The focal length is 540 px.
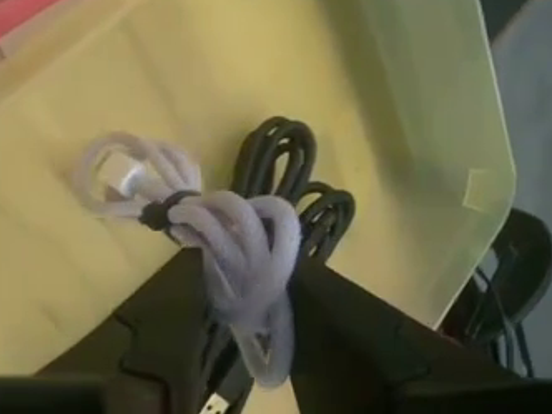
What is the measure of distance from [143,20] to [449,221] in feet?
0.593

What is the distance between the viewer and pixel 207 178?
223mm

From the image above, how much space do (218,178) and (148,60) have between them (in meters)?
0.060

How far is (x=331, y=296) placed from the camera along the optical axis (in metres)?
0.085

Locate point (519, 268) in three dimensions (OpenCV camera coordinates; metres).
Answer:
(0.161, 0.041, 0.395)

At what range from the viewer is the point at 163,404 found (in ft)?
0.185

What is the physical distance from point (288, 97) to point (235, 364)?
119mm

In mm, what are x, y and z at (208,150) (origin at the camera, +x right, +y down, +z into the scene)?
(-28, -23, 221)

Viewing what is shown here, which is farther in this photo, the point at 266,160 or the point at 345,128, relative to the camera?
the point at 345,128

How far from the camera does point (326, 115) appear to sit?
0.270 meters

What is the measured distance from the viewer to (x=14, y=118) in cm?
16.0

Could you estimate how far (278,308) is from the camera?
96 millimetres

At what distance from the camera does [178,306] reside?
7.7cm

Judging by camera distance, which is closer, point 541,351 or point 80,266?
point 80,266

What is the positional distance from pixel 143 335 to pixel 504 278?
0.369 metres

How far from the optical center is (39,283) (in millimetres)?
179

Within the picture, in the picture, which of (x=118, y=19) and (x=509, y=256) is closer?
(x=118, y=19)

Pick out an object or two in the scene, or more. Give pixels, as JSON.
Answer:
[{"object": "black cable", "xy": [296, 188]}]
